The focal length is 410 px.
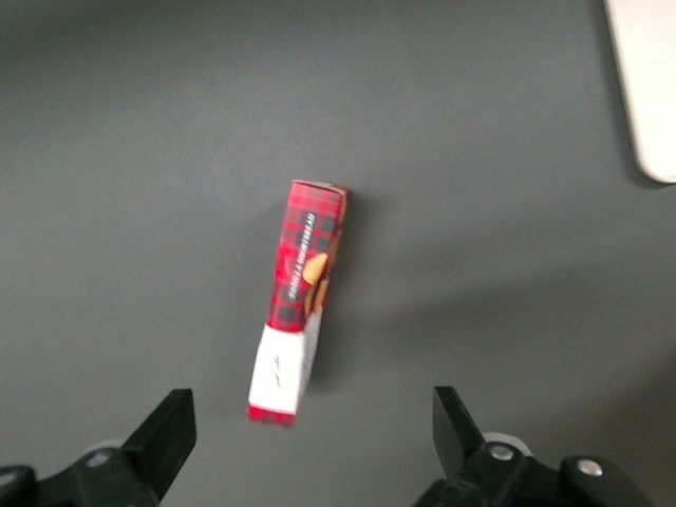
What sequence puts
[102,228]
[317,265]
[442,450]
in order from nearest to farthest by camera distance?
[442,450] → [317,265] → [102,228]

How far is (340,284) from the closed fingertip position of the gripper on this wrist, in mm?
265

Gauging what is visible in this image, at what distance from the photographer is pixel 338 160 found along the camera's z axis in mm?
405

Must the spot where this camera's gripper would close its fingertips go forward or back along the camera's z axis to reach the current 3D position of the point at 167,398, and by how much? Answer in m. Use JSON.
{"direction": "back", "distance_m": 0.026}

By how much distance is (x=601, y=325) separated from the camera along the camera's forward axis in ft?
1.385

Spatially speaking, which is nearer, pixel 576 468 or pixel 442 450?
pixel 576 468

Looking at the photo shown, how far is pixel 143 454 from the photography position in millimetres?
113

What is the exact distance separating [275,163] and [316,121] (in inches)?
2.25

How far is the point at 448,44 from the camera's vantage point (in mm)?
382

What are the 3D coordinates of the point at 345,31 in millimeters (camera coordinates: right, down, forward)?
(5, -215, 384)

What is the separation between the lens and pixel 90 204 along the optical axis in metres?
0.424

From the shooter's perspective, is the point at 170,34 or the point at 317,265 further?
the point at 170,34

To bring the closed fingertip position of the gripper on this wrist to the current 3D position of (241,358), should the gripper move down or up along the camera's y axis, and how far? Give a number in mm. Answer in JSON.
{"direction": "down", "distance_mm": 56}

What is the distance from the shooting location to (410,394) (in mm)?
445

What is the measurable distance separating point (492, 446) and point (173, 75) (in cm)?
42.3

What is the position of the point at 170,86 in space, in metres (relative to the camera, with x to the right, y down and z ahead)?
(-0.167, -0.170, 0.400)

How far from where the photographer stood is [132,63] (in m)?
0.398

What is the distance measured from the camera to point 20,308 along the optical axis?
448 mm

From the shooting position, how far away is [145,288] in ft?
1.437

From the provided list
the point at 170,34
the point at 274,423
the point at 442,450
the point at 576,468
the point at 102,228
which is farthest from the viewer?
the point at 102,228

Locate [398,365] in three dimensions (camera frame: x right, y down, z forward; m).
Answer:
(0.062, 0.115, 0.440)

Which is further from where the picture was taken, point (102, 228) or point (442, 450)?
point (102, 228)

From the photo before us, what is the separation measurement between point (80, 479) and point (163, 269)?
1.188 ft

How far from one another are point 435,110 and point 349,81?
0.088m

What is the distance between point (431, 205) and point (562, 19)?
0.204m

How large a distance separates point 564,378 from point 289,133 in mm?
383

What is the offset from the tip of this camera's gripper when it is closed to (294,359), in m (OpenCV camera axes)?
(-0.026, 0.030, 0.173)
